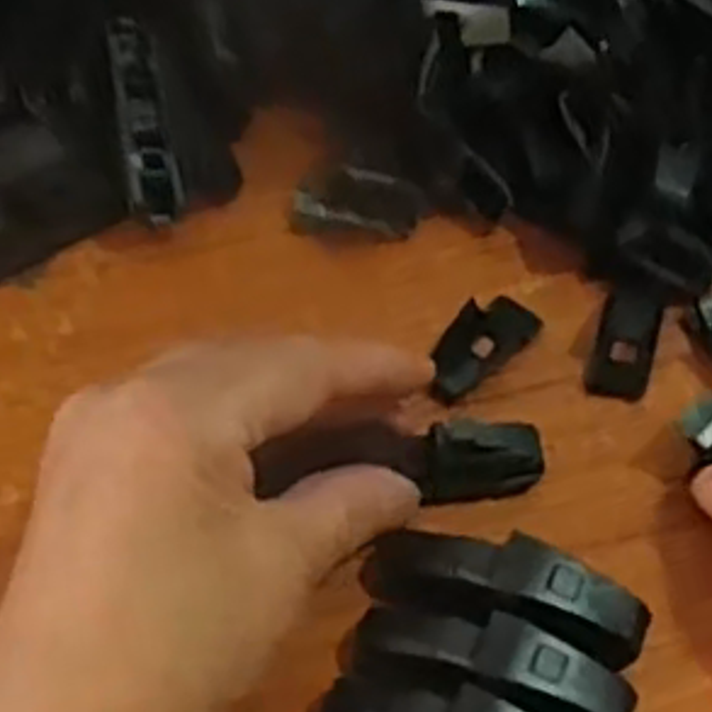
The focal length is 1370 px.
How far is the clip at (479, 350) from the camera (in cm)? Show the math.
Endpoints: (521, 303), (430, 394)
Actual span ≈ 3.9 cm
Apparent span = √((521 - 430)² + (394 - 303)²) = 129 px
Depth = focal length · actual span / apparent span = 1370 · 3.9 / 129 = 41.4 cm
